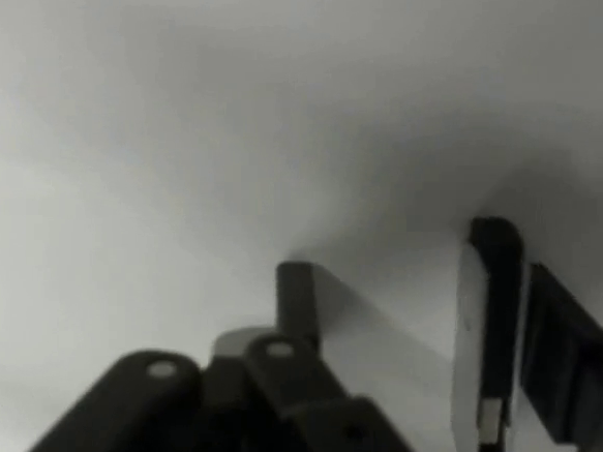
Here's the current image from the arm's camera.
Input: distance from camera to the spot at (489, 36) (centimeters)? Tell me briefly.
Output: About 15 cm.
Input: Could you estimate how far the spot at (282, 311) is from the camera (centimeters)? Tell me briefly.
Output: 14 cm from the camera.
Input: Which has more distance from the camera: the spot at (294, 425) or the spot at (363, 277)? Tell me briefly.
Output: The spot at (363, 277), by depth.
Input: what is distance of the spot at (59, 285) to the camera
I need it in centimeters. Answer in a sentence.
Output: It's 16 cm away.
